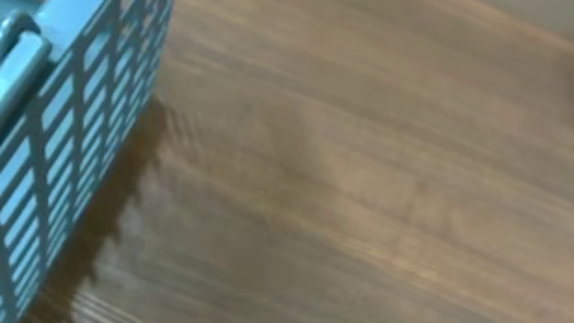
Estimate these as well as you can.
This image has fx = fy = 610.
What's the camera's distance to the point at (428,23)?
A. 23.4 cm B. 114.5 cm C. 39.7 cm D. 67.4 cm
D
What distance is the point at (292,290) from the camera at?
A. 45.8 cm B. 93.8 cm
A
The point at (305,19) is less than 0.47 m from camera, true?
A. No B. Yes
A
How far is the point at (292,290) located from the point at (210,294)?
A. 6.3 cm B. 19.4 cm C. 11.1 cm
A
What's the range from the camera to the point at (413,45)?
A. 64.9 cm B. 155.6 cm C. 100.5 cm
A
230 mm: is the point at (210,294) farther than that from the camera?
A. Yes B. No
A
